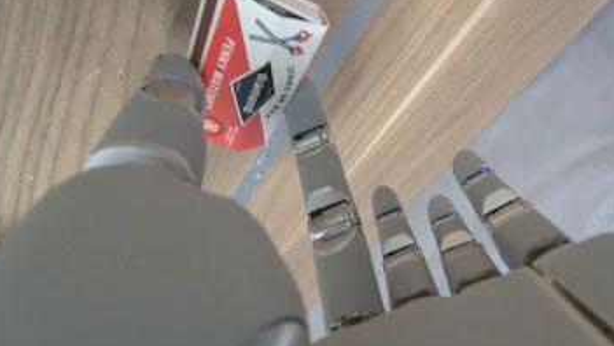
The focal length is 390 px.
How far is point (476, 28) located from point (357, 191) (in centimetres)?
17.3

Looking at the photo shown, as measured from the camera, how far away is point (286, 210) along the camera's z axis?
34.4 centimetres

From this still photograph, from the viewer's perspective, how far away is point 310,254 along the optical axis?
44.4 centimetres

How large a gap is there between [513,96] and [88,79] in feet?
1.261

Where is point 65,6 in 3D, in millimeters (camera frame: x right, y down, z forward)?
(-85, -54, 158)

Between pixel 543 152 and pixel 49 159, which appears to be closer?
pixel 49 159

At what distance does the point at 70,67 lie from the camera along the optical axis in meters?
0.175

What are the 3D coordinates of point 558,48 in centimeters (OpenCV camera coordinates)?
(25.4, -11.5, 36.9)

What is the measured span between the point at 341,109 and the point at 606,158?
10.68 inches

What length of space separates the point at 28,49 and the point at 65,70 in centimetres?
1.4

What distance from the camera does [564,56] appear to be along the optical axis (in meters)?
0.380

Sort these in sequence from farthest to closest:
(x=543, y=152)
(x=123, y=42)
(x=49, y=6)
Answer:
(x=543, y=152) > (x=123, y=42) > (x=49, y=6)

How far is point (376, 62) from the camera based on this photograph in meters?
0.257

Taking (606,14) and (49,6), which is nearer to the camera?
(49,6)

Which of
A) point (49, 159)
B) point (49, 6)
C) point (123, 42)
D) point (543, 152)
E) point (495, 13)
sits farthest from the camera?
point (543, 152)

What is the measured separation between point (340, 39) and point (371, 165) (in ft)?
0.495

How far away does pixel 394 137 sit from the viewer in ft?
1.113

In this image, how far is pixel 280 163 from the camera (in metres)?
0.289

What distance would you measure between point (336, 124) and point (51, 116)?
0.165m

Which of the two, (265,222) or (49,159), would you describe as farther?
(265,222)

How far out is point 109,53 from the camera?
0.580 feet

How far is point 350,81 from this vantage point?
0.258m

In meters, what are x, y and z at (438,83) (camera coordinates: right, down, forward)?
(0.107, -0.067, 0.309)
